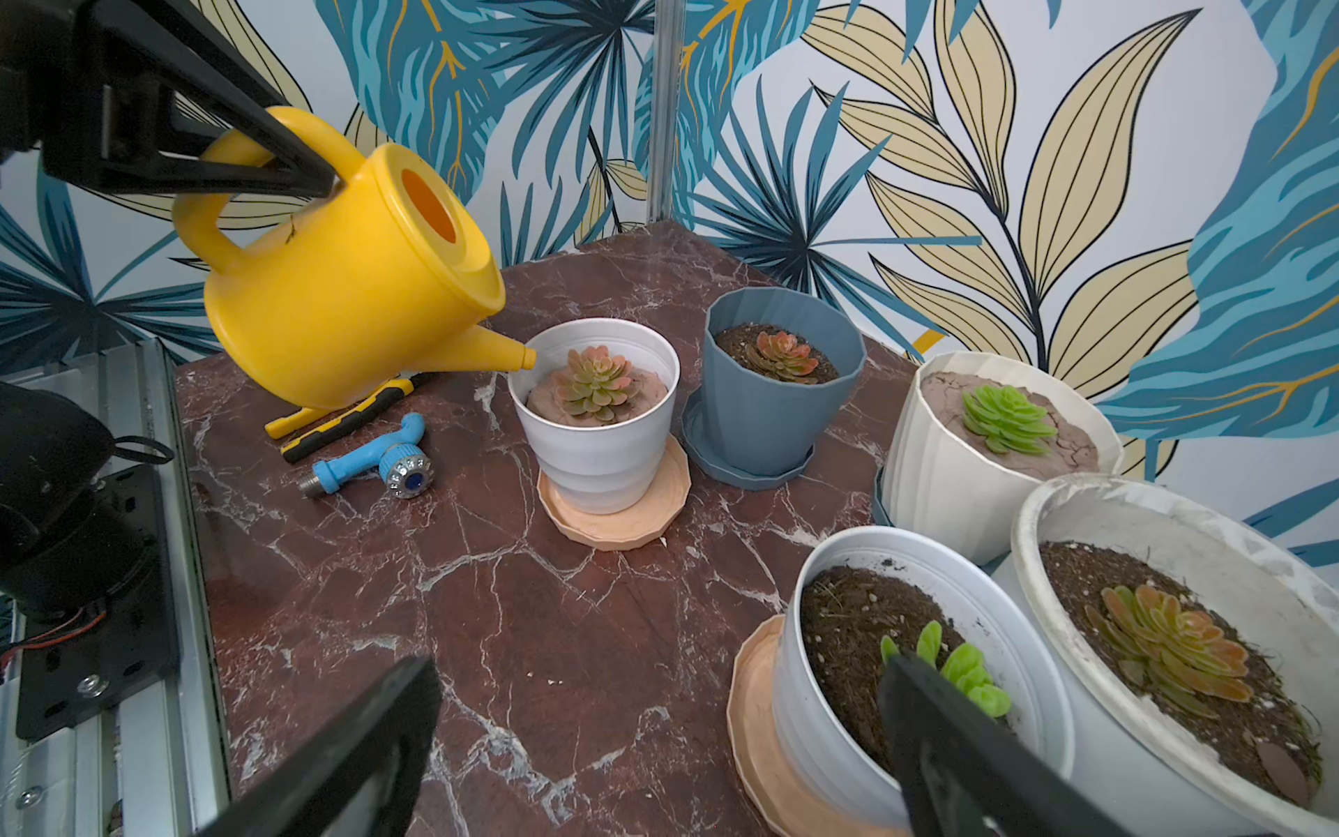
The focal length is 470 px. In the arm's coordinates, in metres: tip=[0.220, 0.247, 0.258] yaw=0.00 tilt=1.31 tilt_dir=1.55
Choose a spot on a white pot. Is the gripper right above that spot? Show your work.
White pot: at (593, 450)
Where the gripper would land: below the image
Offset right in the image ≈ -0.037 m
Offset up in the image ≈ 0.185 m
Image right, in the arm's axes = (cos(yaw), sin(yaw)) = (cos(0.00), sin(0.00)) = (1.000, 0.000)
Image up, in the arm's axes = (-sin(yaw), cos(yaw)) = (0.000, 1.000)
Move = offset right × image right + offset up × image up = -0.037 × (1.000, 0.000) + 0.185 × (0.000, 1.000) = (-0.037, 0.185) m
Target = tip + move = (0.220, 0.247) + (-0.037, 0.185) = (0.183, 0.432) m
Distance to move = √((-0.037)² + 0.185²) = 0.189 m
Lined up (within 0.02 m)? 0.189 ≥ 0.02, so no
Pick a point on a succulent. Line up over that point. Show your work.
Succulent: at (596, 382)
Where the gripper would land: below the image
Offset right in the image ≈ -0.041 m
Offset up in the image ≈ 0.243 m
Image right, in the arm's axes = (cos(yaw), sin(yaw)) = (cos(0.00), sin(0.00)) = (1.000, 0.000)
Image up, in the arm's axes = (-sin(yaw), cos(yaw)) = (0.000, 1.000)
Move = offset right × image right + offset up × image up = -0.041 × (1.000, 0.000) + 0.243 × (0.000, 1.000) = (-0.041, 0.243) m
Target = tip + move = (0.220, 0.247) + (-0.041, 0.243) = (0.179, 0.490) m
Distance to move = √((-0.041)² + 0.243²) = 0.246 m
Already lined up (within 0.02 m)? 0.246 ≥ 0.02, so no
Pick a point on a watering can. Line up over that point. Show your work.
Watering can: at (339, 290)
Where the gripper would land: below the image
Offset right in the image ≈ -0.159 m
Offset up in the image ≈ 0.172 m
Image right, in the arm's axes = (cos(yaw), sin(yaw)) = (cos(0.00), sin(0.00)) = (1.000, 0.000)
Image up, in the arm's axes = (-sin(yaw), cos(yaw)) = (0.000, 1.000)
Move = offset right × image right + offset up × image up = -0.159 × (1.000, 0.000) + 0.172 × (0.000, 1.000) = (-0.159, 0.172) m
Target = tip + move = (0.220, 0.247) + (-0.159, 0.172) = (0.061, 0.419) m
Distance to move = √((-0.159)² + 0.172²) = 0.234 m
Already lined up (within 0.02 m)? 0.234 ≥ 0.02, so no
